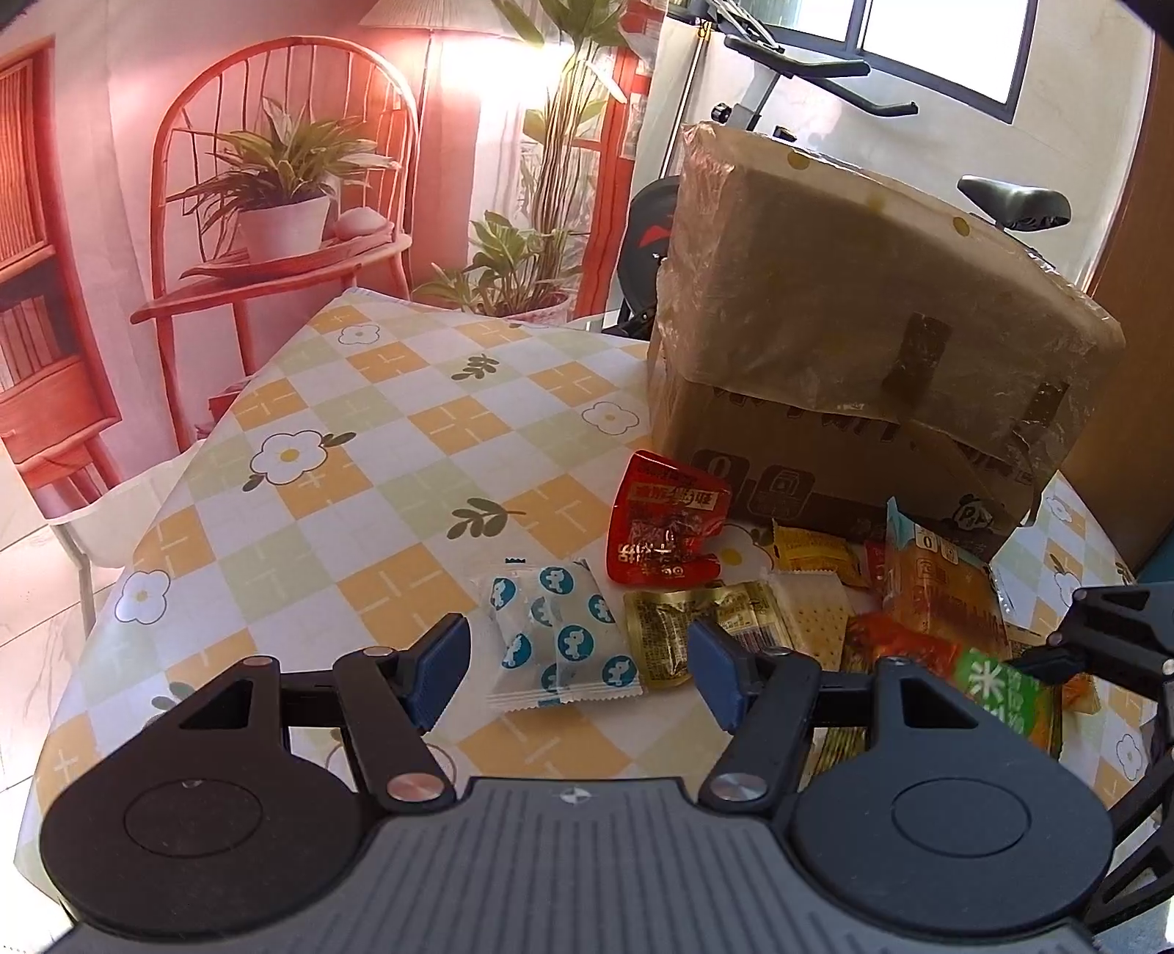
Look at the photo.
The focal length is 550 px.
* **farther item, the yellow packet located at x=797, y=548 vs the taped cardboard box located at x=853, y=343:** the yellow packet
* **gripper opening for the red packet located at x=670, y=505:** 6.5 centimetres
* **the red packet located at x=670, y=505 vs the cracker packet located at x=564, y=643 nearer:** the cracker packet
